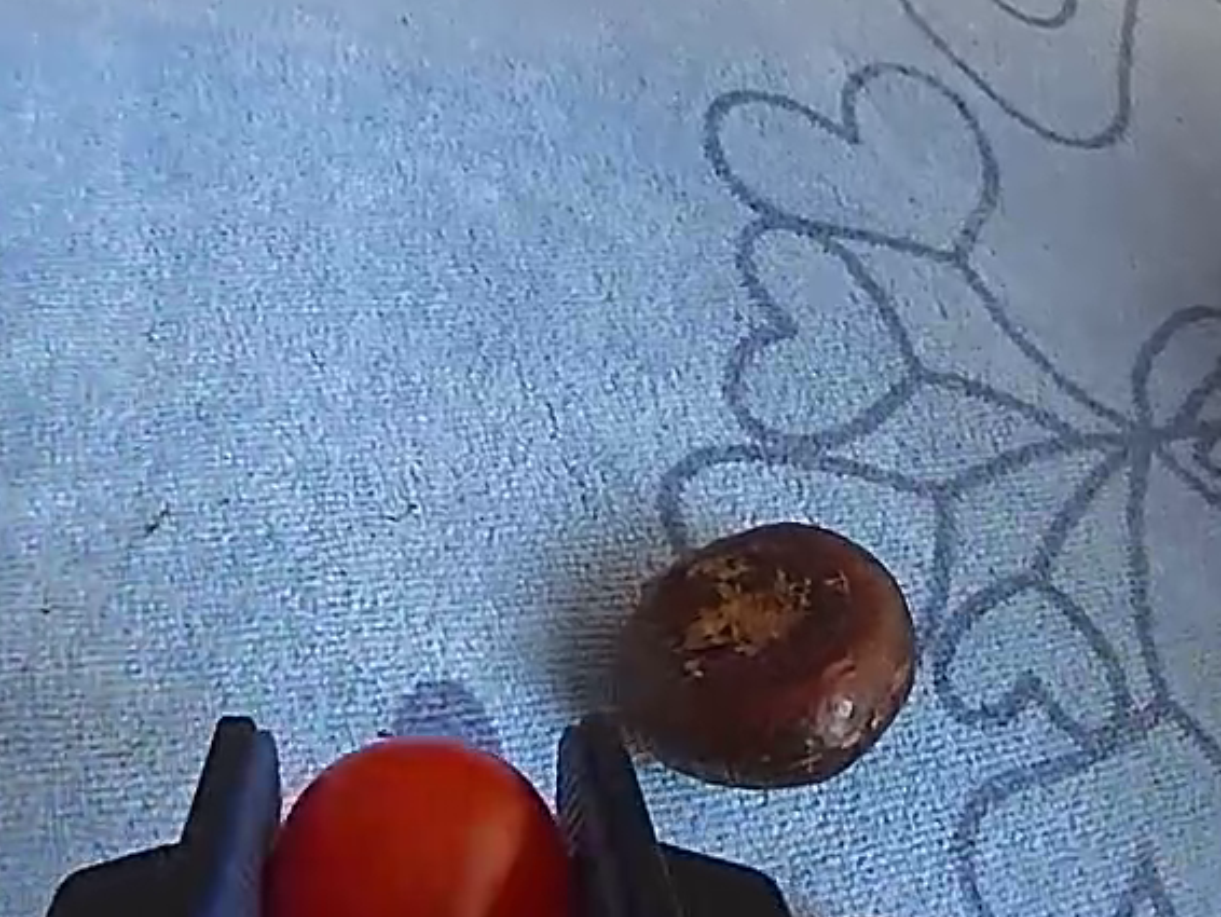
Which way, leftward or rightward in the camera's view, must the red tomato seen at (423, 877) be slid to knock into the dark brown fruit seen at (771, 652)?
Rightward.
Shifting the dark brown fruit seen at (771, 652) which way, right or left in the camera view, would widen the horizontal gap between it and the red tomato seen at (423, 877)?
Right.
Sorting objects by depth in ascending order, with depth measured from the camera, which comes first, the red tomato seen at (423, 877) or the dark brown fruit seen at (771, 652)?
The red tomato.
